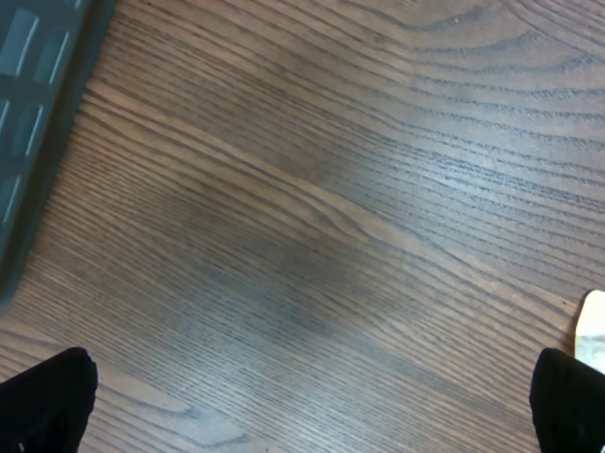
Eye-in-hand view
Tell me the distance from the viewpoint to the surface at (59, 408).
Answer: about 3.2 inches
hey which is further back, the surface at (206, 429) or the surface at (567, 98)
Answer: the surface at (206, 429)
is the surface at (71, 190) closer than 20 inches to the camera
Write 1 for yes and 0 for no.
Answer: 1
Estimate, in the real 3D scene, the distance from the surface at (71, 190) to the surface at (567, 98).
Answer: about 11.3 inches
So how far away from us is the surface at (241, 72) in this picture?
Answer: about 9.0 inches
